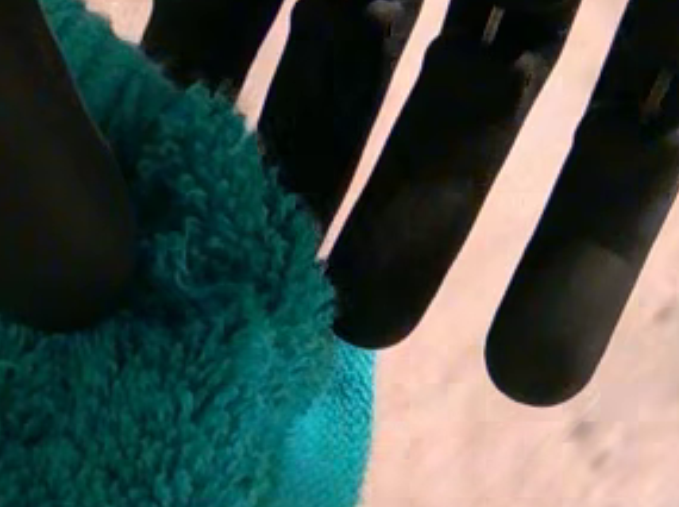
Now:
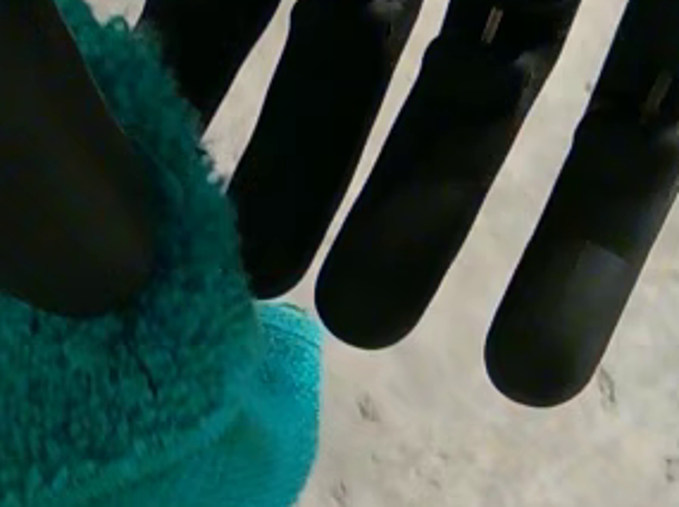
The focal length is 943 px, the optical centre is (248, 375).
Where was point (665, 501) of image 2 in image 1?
out of view
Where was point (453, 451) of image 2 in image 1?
out of view
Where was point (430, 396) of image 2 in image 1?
out of view
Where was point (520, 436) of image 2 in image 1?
out of view
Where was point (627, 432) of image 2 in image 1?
out of view
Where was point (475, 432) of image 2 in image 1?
out of view
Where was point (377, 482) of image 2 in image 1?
out of view
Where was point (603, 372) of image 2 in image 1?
out of view
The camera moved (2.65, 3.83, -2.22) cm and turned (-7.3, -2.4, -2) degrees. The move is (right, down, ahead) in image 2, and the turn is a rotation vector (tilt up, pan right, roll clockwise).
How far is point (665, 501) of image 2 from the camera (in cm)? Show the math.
In image 1: out of view, so can't triangulate
Depth by eye ~ 63.9 cm
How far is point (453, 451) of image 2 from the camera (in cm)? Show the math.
In image 1: out of view, so can't triangulate
Depth by eye ~ 61.4 cm
